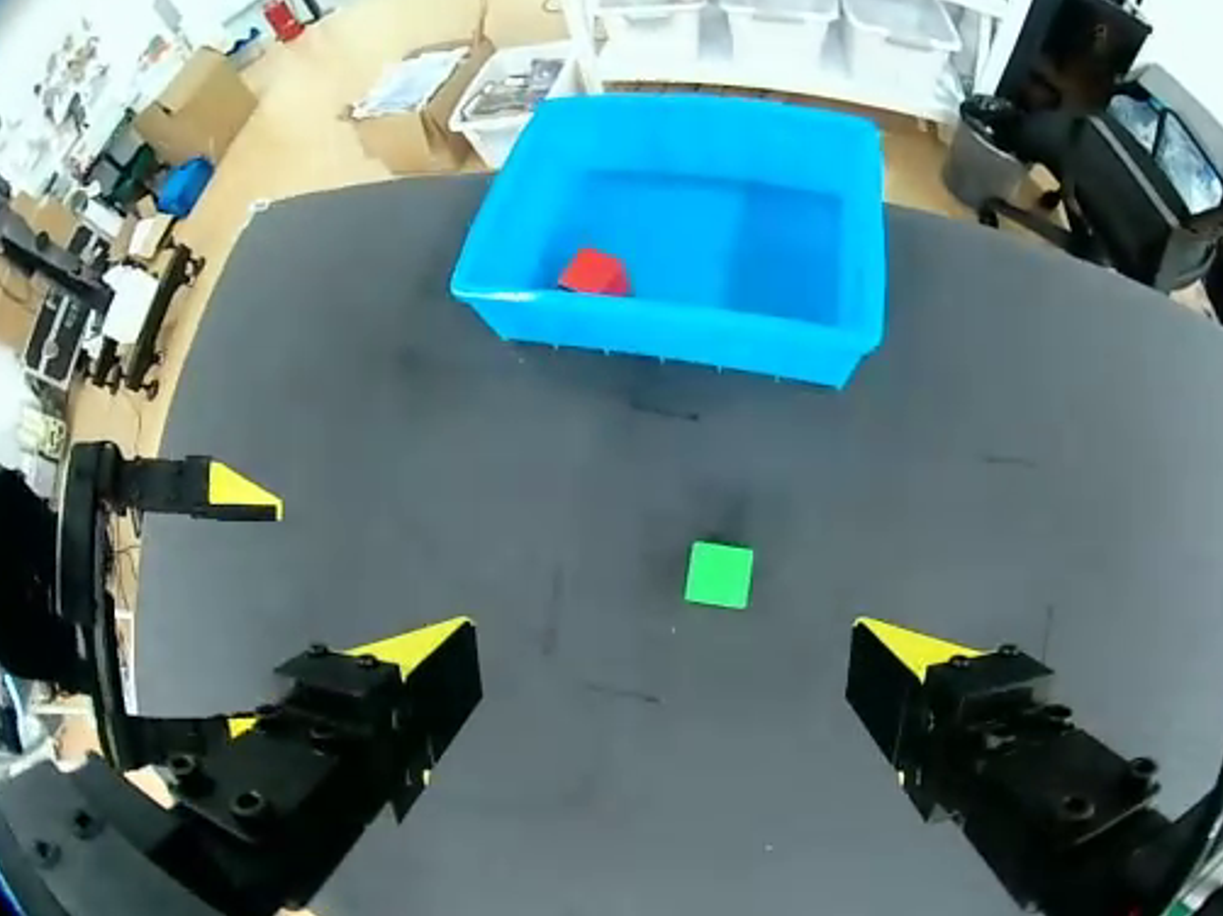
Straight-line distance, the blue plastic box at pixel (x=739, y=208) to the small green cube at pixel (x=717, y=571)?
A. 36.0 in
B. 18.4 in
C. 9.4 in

C

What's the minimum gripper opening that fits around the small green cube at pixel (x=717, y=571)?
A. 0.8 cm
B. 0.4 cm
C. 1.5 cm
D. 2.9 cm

D

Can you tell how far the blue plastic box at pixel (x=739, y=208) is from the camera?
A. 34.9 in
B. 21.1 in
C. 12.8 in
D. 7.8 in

C

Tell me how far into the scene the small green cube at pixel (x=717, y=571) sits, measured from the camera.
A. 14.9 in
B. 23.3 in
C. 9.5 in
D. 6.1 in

C

